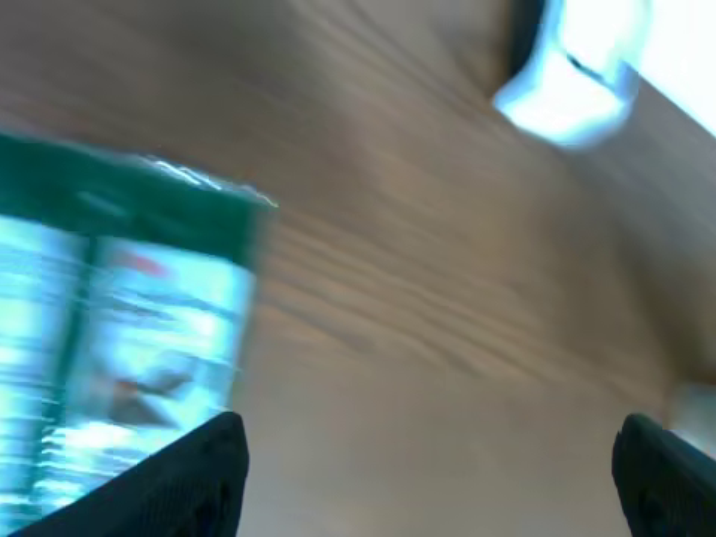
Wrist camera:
Is the package at (103, 252) less than 9 cm away from the gripper tips or not? Answer in JSON. Answer: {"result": false}
